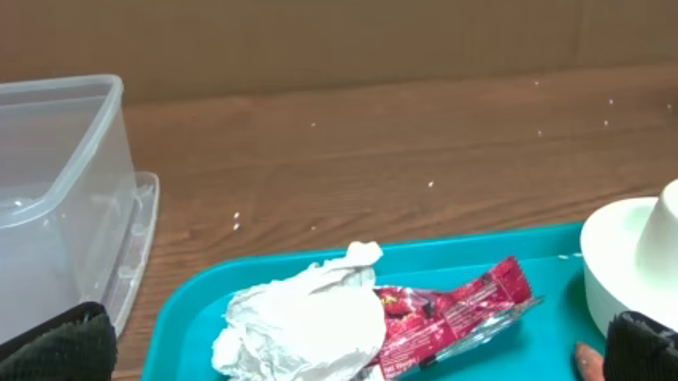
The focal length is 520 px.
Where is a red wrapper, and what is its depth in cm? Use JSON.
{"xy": [440, 323], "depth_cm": 28.0}
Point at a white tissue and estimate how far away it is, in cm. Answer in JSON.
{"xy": [302, 337], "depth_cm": 25.2}
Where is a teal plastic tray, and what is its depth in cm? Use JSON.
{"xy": [513, 375], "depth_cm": 27.1}
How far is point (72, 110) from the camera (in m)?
0.393
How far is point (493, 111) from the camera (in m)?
0.550
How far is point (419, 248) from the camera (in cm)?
34.6
